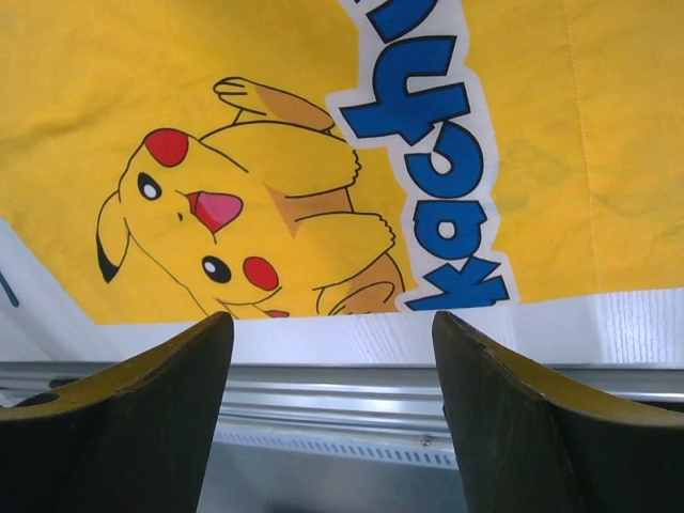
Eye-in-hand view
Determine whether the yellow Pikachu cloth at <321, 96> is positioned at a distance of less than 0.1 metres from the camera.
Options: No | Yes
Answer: No
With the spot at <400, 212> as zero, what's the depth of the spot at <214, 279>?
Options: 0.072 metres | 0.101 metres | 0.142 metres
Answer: 0.101 metres
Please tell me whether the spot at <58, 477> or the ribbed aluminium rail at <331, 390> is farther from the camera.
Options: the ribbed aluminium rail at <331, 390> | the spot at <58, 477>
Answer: the ribbed aluminium rail at <331, 390>
